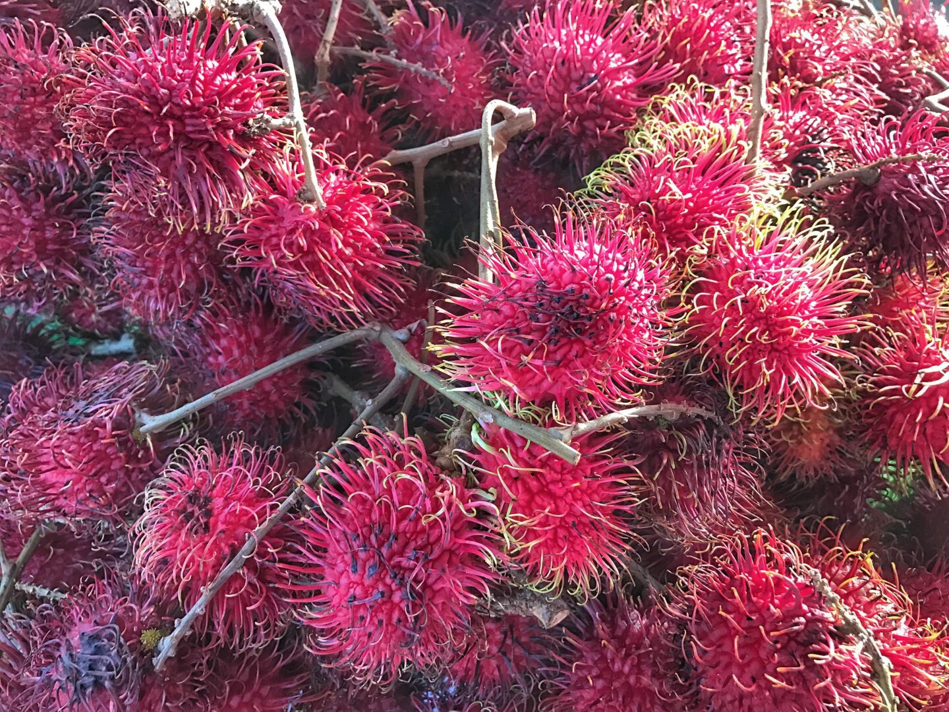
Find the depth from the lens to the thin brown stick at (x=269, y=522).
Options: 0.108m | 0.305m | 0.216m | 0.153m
0.216m
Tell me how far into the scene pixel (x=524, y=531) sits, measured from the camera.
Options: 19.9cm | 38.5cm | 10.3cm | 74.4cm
19.9cm
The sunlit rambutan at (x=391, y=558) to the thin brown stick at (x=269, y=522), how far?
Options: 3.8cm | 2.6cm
3.8cm
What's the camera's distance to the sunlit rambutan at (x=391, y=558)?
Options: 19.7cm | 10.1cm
19.7cm
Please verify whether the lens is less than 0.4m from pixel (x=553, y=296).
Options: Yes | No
Yes
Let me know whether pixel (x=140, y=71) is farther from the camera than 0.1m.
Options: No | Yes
Yes
